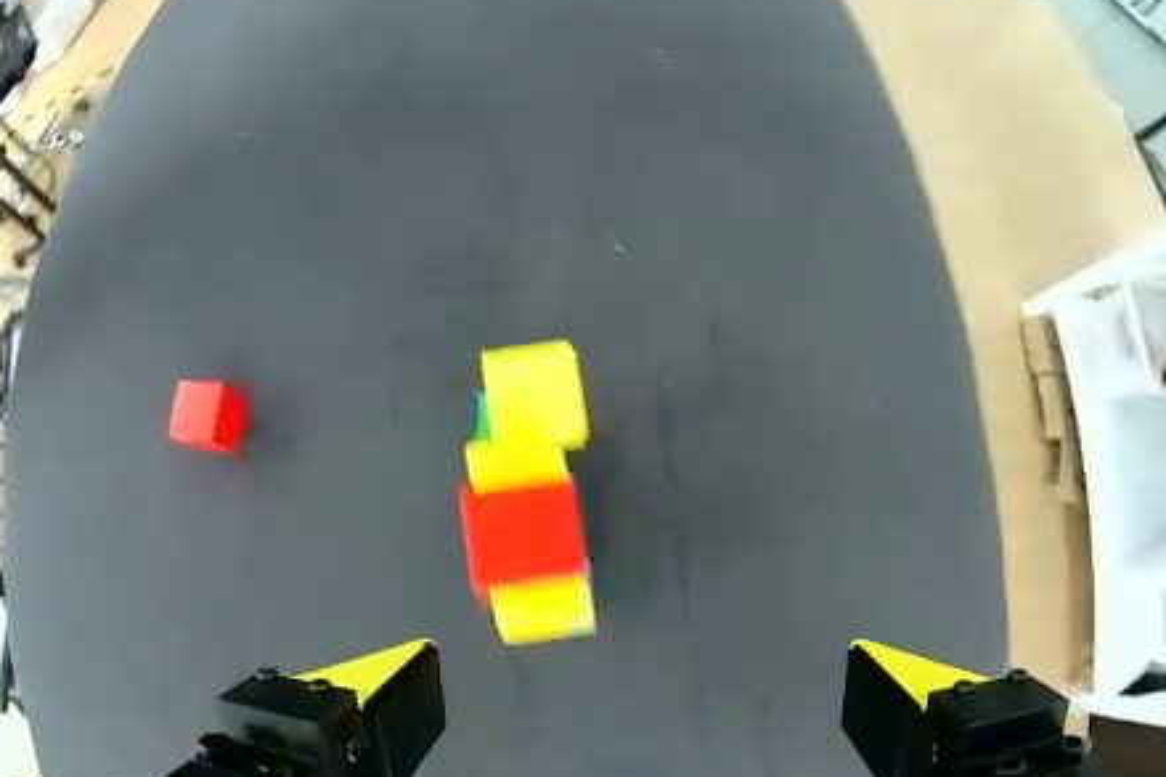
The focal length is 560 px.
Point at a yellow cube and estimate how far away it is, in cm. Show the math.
Position in the image: (531, 380)
Edge pixels: (485, 406), (582, 392)
Size in the image = sqrt((582 - 485)^2 + (406 - 392)^2) = 98 px
True size ≈ 3.2 cm
Distance from the camera = focal length * true size / size in the image = 560 * 3.2 / 98 = 18.3 cm
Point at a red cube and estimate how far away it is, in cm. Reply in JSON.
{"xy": [213, 412], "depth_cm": 20.0}
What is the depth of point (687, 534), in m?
0.27
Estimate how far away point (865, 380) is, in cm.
30.1
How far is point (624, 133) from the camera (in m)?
0.30
